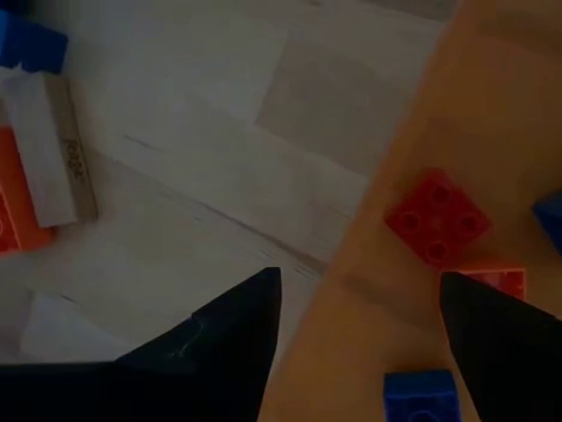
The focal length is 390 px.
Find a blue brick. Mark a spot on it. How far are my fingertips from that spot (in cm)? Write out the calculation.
Where the fingertips would meet: pixel (366, 282), depth ≈ 10.9 cm
Blue brick: pixel (422, 404), depth ≈ 16.7 cm
Forward = object depth - fingertip depth = 16.7 - 10.9 = 5.8 cm
Right of the fingertips ≈ 3.0 cm
Down from the fingertips ≈ 6.3 cm
Total distance = √(forward² + right² + down²) = √(5.8² + 3.0² + 6.3²) = 9.1 cm
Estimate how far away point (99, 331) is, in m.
0.217
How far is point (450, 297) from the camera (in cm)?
9.7
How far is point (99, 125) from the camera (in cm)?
20.0
